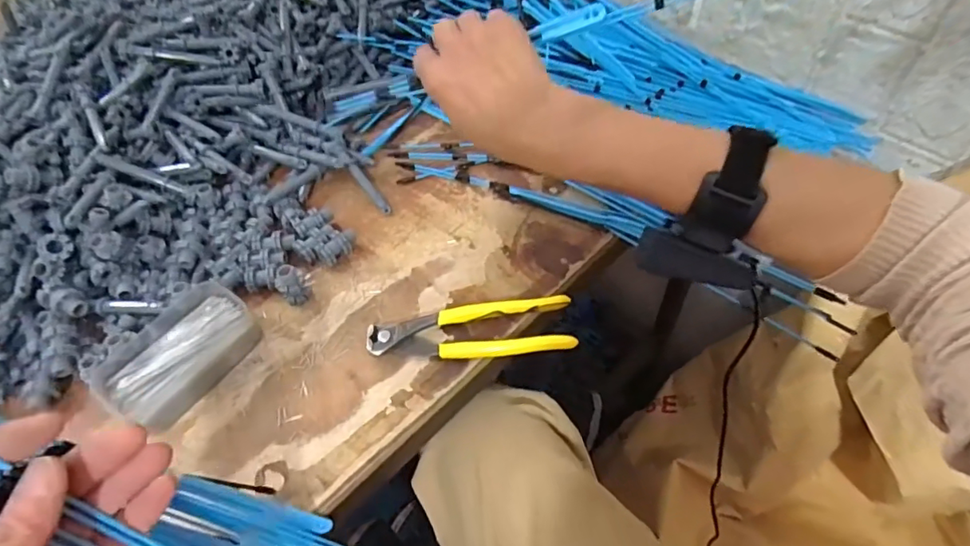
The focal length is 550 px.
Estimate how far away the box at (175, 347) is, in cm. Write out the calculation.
Edge pixels: (112, 413), (240, 299)
Actual span across the view ≈ 14.1 cm
Span in pixels = √((240 − 112)² + (413 − 299)²) = 171 px
Distance = focal length × actual span / span in pixels = 550 × 14.1 / 171 = 45.4 cm
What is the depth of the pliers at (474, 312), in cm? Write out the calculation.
Edge pixels: (365, 347), (566, 295)
Actual span across the view ≈ 16.8 cm
Span in pixels = √((566 − 365)² + (347 − 295)²) = 208 px
Distance = focal length × actual span / span in pixels = 550 × 16.8 / 208 = 44.4 cm
